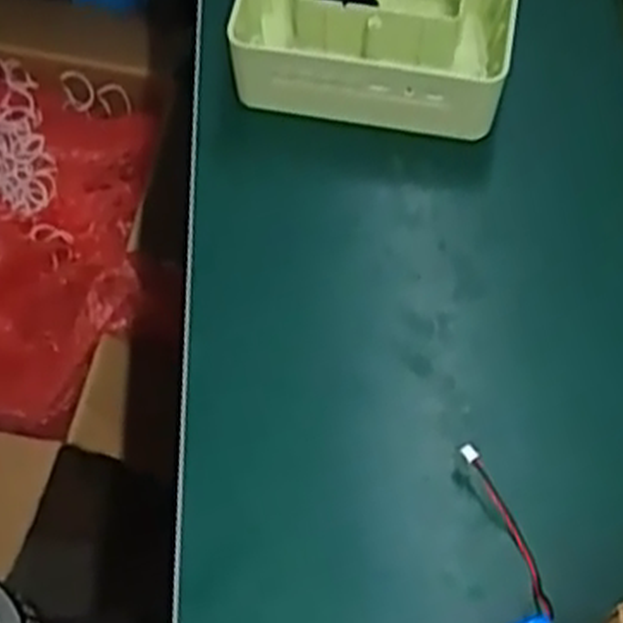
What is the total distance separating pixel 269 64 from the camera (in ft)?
1.664

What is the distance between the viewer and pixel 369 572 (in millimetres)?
434

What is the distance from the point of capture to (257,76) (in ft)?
1.695

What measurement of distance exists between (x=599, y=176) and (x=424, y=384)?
0.507 ft

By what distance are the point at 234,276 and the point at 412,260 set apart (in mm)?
90

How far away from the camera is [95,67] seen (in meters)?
1.055

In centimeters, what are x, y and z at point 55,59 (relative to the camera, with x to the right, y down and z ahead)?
(-26.7, -26.3, 105.6)

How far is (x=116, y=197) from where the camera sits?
991mm

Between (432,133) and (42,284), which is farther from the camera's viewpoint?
(42,284)

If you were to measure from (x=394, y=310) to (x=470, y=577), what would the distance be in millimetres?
133

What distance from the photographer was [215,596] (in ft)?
1.400

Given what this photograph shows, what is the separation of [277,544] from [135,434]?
44.7 cm

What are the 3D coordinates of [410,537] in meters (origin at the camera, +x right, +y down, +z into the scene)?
(0.044, 0.101, 0.440)

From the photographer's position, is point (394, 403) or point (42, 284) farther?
point (42, 284)

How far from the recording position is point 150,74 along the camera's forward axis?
1.032m

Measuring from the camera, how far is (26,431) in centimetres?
89.2

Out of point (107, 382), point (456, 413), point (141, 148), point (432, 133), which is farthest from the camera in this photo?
point (141, 148)

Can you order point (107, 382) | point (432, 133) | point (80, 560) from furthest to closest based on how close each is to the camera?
point (80, 560) → point (107, 382) → point (432, 133)

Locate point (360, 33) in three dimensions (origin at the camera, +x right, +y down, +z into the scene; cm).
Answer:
(2.6, -14.6, 53.2)

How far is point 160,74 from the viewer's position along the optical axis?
1030 mm

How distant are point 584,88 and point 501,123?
0.055m

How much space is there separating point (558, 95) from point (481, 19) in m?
0.060

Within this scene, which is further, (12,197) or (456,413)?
(12,197)
